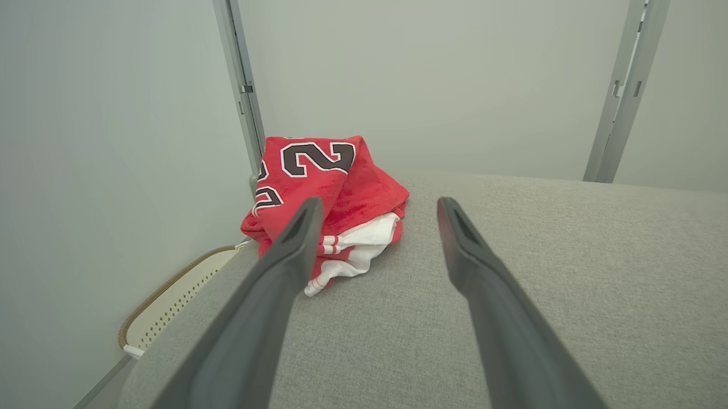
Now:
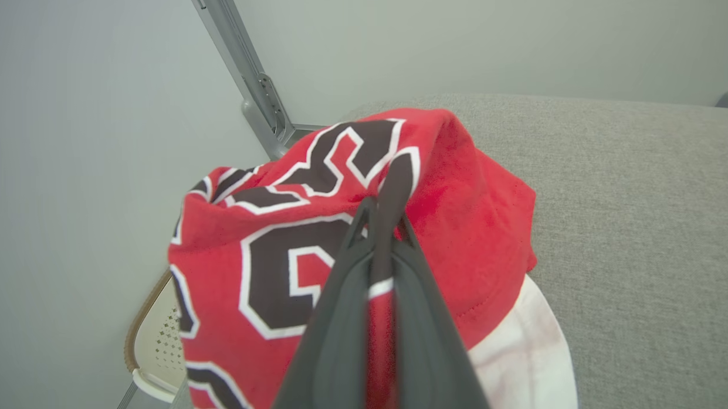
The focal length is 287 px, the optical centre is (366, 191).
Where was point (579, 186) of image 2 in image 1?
[437, 189]
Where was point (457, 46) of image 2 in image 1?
[399, 141]
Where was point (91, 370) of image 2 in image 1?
[95, 333]
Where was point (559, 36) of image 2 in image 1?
[460, 137]
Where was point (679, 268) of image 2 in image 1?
[472, 212]
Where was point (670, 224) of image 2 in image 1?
[474, 200]
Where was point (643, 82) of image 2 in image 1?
[517, 167]
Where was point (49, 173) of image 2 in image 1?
[128, 176]
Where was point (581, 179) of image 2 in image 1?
[439, 187]
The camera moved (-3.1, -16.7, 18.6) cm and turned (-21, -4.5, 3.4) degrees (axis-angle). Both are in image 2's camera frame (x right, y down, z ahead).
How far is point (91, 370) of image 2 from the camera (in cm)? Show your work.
In image 1: (95, 333)
Lens distortion: too large to triangulate
Depth by eye ≈ 37.1 cm
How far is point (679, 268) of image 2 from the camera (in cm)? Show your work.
In image 1: (472, 212)
Lens distortion: too large to triangulate
Depth by eye ≈ 17.2 cm
